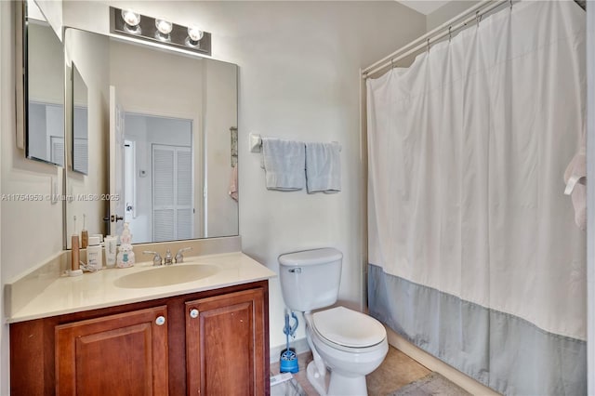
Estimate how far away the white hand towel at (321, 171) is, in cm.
198.4
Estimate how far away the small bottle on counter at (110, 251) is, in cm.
140.4
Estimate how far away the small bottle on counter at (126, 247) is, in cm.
142.2
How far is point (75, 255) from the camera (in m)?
1.270
